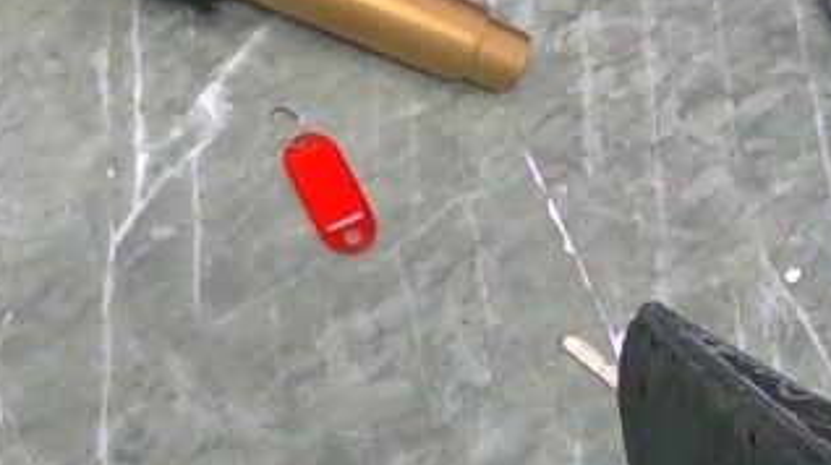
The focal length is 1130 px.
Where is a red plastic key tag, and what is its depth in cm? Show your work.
Position in the image: (325, 184)
Edge pixels: (290, 113), (359, 251)
Apparent span = √((359 - 290)² + (251 - 113)²) = 154 px
Actual span ≈ 6.0 cm
Depth = focal length × actual span / apparent span = 1130 × 6.0 / 154 = 44.0 cm
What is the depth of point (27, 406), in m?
0.36
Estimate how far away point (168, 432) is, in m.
0.37
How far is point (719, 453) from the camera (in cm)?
11.1
